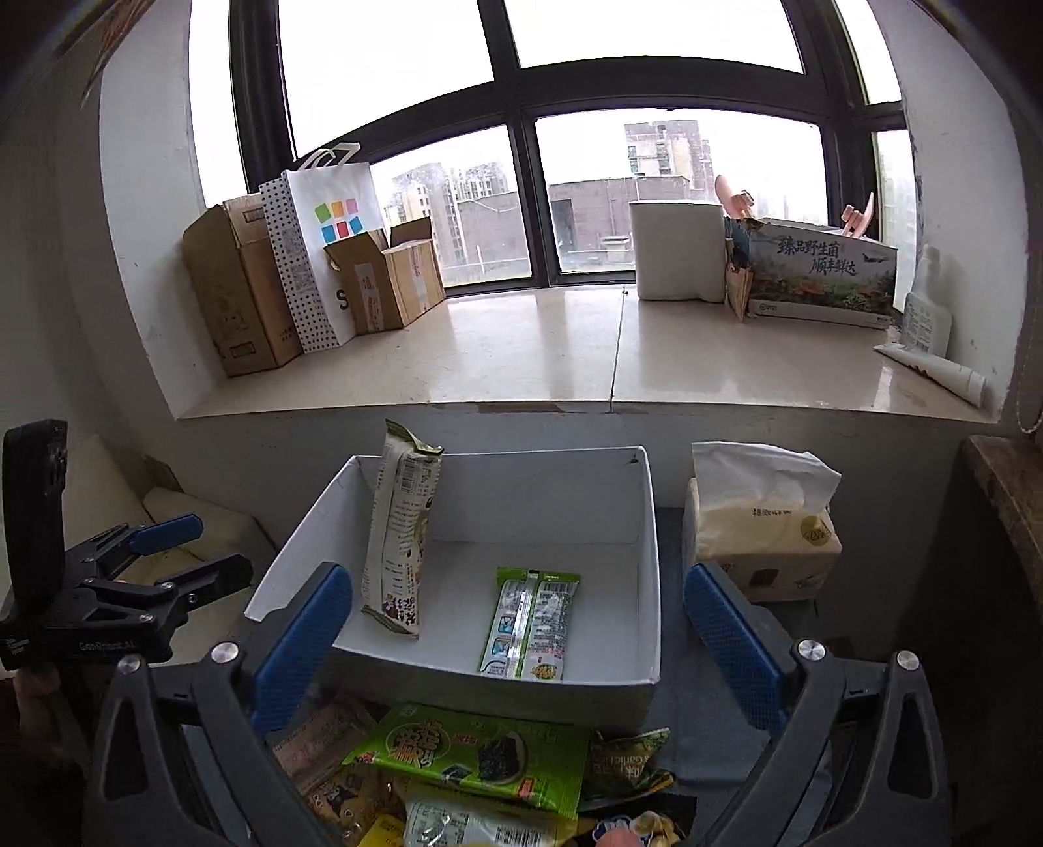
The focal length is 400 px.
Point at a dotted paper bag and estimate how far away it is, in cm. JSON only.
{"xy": [320, 255], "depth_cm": 66.9}
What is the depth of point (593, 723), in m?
0.210
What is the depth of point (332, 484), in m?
0.357
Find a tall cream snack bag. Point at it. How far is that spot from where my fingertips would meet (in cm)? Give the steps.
Where the fingertips would meet: at (517, 561), depth ≈ 12.9 cm
Tall cream snack bag: at (398, 535), depth ≈ 32.2 cm
Forward = object depth - fingertip depth = 32.2 - 12.9 = 19.3 cm
Right of the fingertips ≈ -9.8 cm
Down from the fingertips ≈ 3.4 cm
Straight-line distance = sqrt(forward^2 + right^2 + down^2) = sqrt(19.3^2 + (-9.8)^2 + 3.4^2) = 21.9 cm
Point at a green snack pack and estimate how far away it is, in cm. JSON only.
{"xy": [532, 623], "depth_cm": 31.5}
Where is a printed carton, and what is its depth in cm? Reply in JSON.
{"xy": [822, 281], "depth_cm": 45.8}
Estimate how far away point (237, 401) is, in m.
0.625
